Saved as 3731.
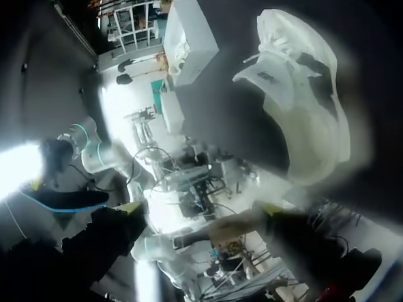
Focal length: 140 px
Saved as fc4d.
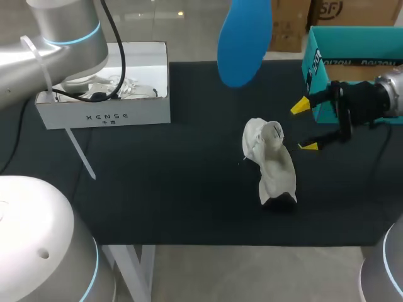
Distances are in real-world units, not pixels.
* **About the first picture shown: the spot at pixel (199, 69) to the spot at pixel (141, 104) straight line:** 4.18 metres
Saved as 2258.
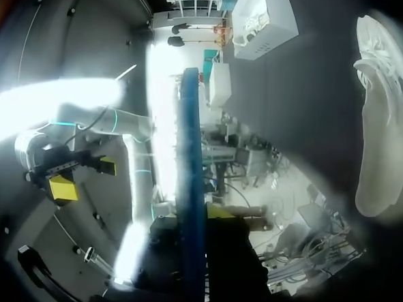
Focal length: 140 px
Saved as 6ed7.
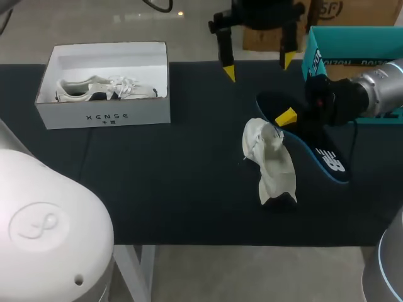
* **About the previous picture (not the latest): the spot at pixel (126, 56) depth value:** 3.11 metres
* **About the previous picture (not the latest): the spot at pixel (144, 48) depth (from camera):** 3.56 metres
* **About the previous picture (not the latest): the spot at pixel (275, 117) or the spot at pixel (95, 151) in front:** the spot at pixel (275, 117)
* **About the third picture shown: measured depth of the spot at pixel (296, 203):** 1.22 metres
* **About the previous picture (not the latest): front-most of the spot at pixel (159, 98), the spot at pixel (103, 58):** the spot at pixel (103, 58)
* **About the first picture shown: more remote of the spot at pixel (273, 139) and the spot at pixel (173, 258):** the spot at pixel (173, 258)
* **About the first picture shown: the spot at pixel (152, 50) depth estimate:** 3.96 metres
